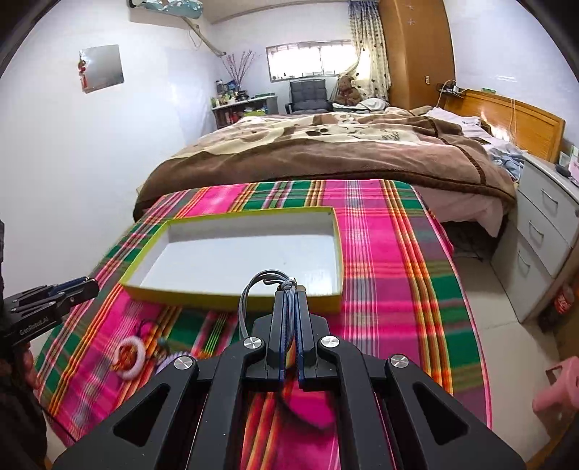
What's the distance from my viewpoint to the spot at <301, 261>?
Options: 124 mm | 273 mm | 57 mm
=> 273 mm
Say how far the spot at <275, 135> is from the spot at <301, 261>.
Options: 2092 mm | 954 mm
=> 954 mm
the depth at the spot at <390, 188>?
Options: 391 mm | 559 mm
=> 391 mm
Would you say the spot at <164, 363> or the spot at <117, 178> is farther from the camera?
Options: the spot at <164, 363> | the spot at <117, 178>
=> the spot at <117, 178>
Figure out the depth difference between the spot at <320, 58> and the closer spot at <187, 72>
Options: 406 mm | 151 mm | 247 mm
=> 406 mm
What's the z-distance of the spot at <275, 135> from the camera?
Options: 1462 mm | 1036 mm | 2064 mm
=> 1036 mm
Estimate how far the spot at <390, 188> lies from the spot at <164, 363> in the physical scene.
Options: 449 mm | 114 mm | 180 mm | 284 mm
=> 449 mm
